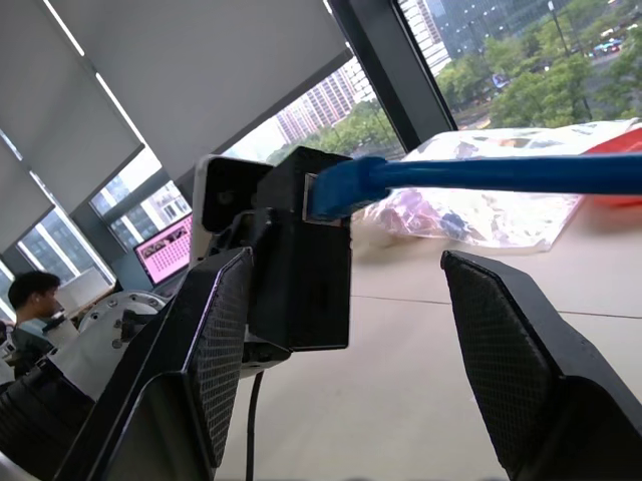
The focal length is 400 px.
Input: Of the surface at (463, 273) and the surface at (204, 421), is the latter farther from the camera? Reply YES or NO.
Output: NO
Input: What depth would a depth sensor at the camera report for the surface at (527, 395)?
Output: 64 mm
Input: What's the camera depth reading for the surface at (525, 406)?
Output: 65 mm
